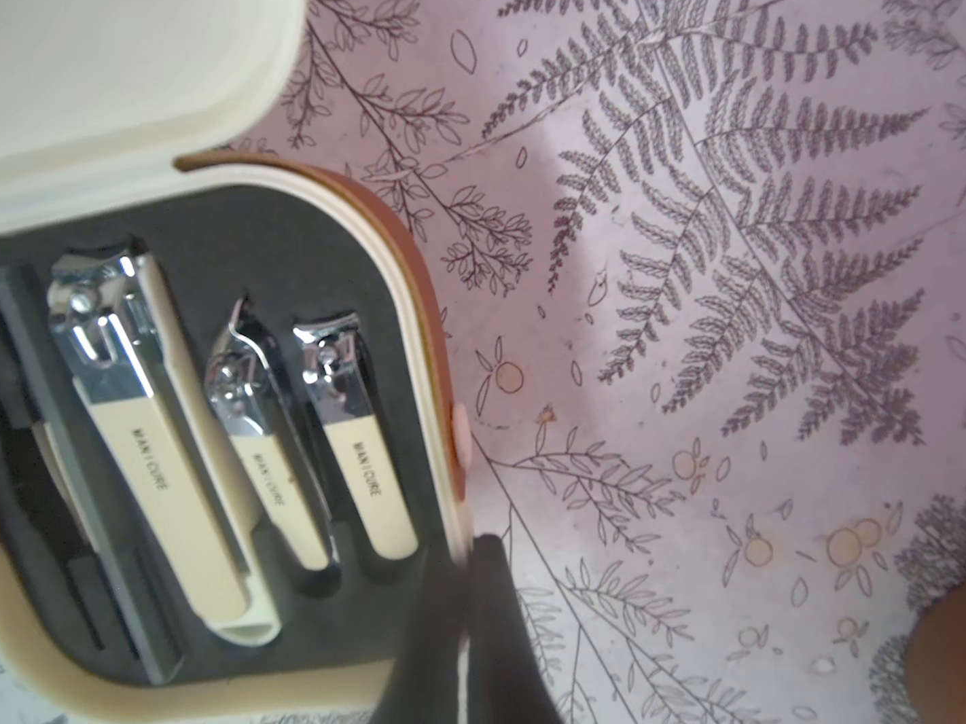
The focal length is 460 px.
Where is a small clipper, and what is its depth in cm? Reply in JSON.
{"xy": [329, 340], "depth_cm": 8.2}
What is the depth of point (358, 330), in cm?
8.3
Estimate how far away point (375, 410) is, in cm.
8.5
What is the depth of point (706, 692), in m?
0.144
